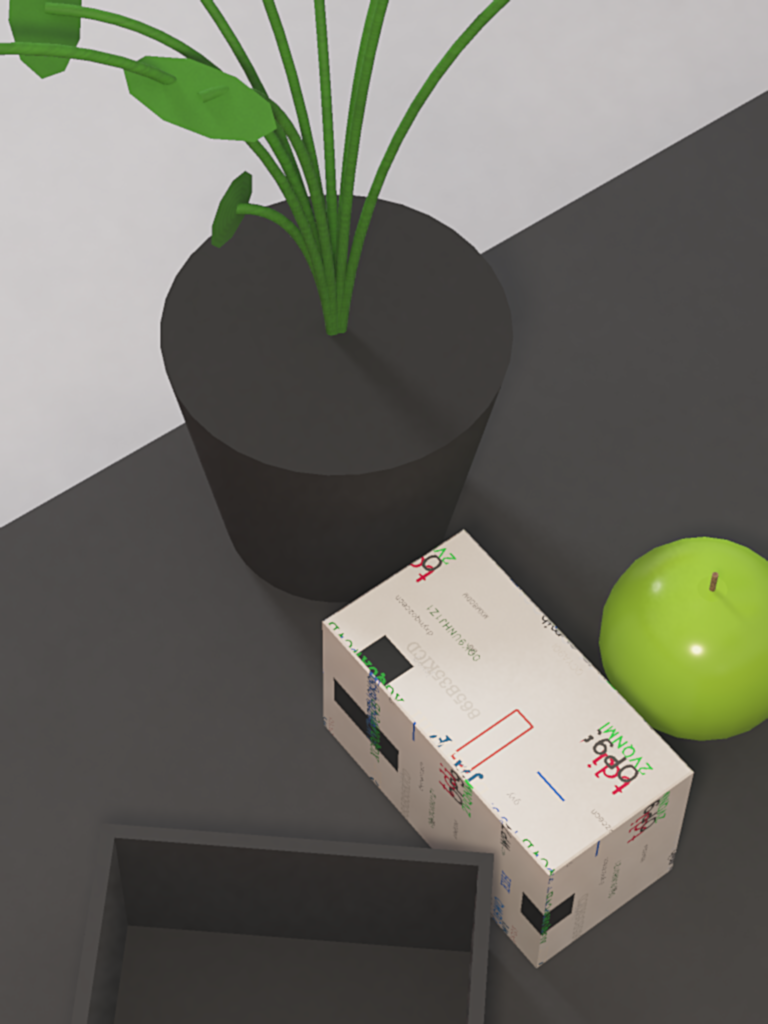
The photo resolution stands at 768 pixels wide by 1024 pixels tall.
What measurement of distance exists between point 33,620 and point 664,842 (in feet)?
0.897

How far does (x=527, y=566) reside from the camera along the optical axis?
3.676 ft

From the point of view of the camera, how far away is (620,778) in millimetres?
977

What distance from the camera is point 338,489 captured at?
1009mm

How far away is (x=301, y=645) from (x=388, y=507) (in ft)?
0.305

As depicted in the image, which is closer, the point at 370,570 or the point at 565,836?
the point at 565,836

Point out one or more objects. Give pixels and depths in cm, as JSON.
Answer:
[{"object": "box", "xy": [503, 743], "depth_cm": 98.4}]

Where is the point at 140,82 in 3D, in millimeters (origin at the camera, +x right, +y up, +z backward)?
(-79, 139, -885)

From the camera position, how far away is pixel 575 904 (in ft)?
3.272

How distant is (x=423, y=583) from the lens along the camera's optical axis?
102.1 cm

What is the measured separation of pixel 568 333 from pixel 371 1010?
0.329 m

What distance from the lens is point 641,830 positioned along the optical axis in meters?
0.987

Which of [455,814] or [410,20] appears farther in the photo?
[410,20]

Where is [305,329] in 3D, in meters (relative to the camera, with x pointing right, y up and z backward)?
(-0.030, 0.069, -1.035)

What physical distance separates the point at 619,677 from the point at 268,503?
0.492 feet

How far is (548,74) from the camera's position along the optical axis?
7.296ft

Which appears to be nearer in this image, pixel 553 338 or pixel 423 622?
pixel 423 622

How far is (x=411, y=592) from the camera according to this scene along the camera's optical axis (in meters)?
1.019
